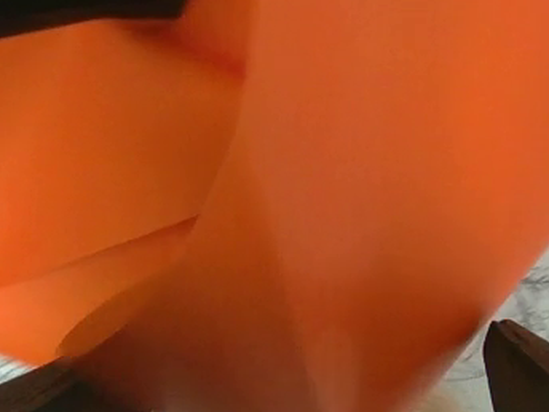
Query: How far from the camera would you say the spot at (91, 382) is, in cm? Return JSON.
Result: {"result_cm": 10.8}
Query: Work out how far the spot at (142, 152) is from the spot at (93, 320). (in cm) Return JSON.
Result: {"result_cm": 4.6}
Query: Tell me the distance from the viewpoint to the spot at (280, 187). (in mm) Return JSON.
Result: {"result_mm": 160}
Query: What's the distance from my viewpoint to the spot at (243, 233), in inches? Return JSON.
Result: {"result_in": 6.3}
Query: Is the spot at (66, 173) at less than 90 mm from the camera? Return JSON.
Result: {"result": false}
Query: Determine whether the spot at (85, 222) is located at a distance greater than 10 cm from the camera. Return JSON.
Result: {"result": true}
